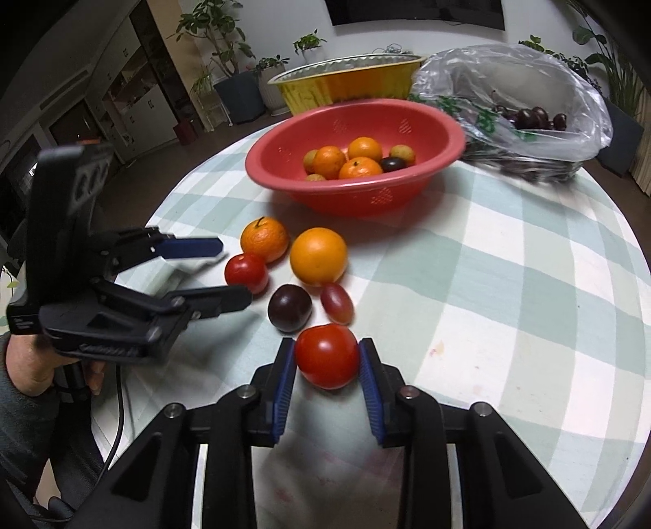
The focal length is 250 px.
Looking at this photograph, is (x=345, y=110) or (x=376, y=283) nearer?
(x=376, y=283)

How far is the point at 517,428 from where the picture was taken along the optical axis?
8.9cm

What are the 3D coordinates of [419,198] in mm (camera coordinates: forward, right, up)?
(200, 82, 74)

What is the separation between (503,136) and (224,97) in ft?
8.537

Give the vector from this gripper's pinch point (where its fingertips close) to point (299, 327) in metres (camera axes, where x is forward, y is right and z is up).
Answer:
(0.029, -0.019, 0.008)

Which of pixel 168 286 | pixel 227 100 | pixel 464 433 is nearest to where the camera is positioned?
pixel 464 433

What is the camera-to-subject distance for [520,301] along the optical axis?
5.07 inches

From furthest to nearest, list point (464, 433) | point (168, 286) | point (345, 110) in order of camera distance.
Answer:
1. point (345, 110)
2. point (168, 286)
3. point (464, 433)

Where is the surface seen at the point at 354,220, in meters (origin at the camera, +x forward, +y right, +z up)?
(0.202, 0.024, 0.052)

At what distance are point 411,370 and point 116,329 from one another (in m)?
0.156

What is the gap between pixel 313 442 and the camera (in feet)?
0.380

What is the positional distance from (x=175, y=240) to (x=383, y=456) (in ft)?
0.683

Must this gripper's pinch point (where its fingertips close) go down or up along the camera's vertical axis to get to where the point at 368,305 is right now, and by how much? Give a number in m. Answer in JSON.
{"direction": "up", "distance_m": 0.022}

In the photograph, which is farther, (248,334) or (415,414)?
(248,334)

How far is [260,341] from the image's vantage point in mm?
159

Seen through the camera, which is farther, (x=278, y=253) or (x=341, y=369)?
(x=278, y=253)

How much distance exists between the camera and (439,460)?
4.7cm

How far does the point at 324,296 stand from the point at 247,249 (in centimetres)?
7.4

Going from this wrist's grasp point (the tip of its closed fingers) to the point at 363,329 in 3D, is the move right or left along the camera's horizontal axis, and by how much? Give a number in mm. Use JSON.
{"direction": "right", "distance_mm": 22}

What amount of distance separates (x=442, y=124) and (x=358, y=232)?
0.132 meters

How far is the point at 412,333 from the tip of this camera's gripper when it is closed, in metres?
0.051

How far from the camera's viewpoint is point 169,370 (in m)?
0.160

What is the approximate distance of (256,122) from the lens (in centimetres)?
197.6

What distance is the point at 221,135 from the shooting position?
204.8cm

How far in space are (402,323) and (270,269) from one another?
0.352ft

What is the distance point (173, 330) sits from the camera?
10.6 cm

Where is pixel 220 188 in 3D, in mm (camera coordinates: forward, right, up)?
(300, -143, 128)
